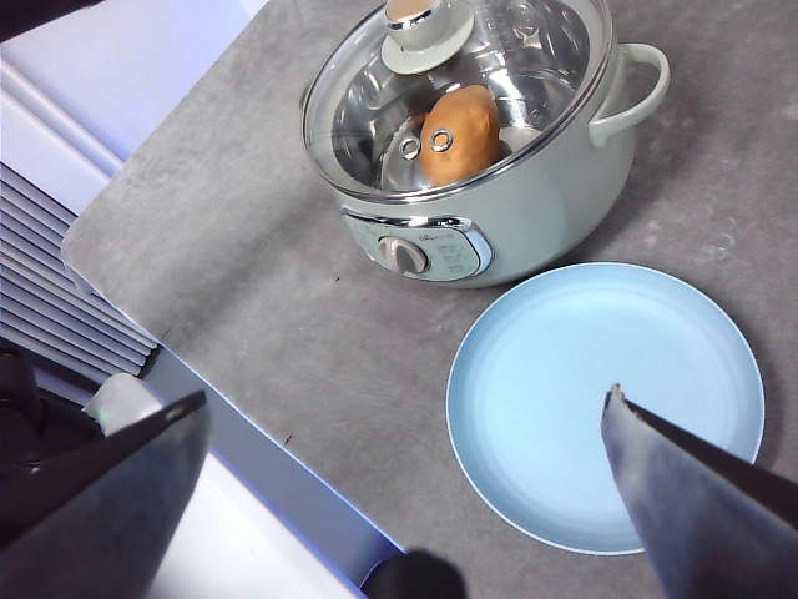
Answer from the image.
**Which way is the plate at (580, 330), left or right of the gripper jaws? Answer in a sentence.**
The side of the gripper that the plate at (580, 330) is on is the right.

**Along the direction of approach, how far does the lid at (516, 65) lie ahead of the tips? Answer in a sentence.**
Measured along the approach axis, the fingertips are short of the lid at (516, 65) by 41.5 cm.

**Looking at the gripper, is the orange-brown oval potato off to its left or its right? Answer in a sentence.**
To bring the tool in line with the orange-brown oval potato, nudge it right.

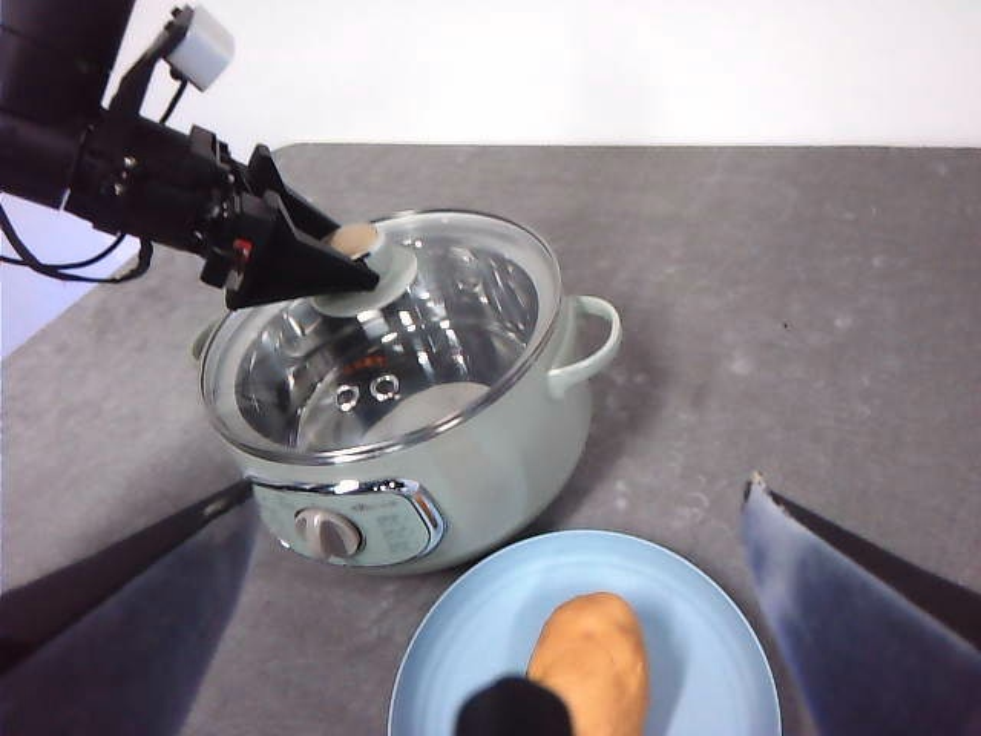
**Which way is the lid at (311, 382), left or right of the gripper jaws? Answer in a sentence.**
The side of the gripper that the lid is on is the left.

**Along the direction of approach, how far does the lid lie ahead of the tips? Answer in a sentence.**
Measured along the approach axis, the fingertips are short of the lid by 35.9 cm.

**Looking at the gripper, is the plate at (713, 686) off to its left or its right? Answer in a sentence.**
To bring the tool in line with the plate, nudge it right.

